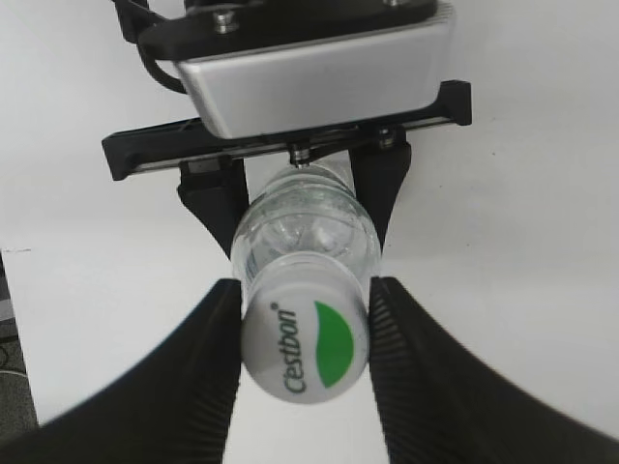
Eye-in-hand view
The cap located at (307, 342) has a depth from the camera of 11.3 cm.
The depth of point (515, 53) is 26.9 cm.
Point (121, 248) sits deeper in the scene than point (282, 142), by 9.9 cm.
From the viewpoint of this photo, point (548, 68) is 27.1 cm away.
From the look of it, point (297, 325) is 11.2 cm from the camera.
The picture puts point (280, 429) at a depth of 30.6 cm.
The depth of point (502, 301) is 29.4 cm.
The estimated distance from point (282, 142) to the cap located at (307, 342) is 9.4 cm.
